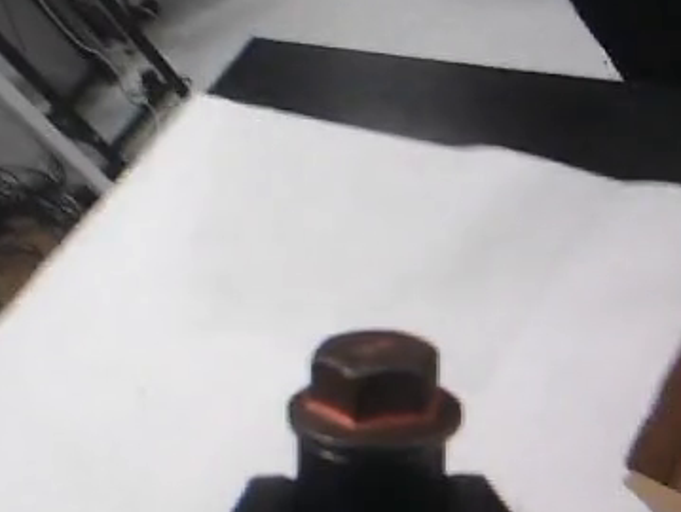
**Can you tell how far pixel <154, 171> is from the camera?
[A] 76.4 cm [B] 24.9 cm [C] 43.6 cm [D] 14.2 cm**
A

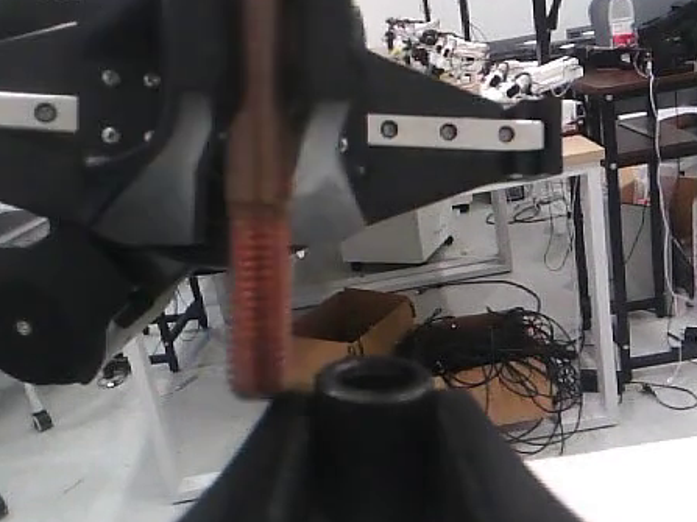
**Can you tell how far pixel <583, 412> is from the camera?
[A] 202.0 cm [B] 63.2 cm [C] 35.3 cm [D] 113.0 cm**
A

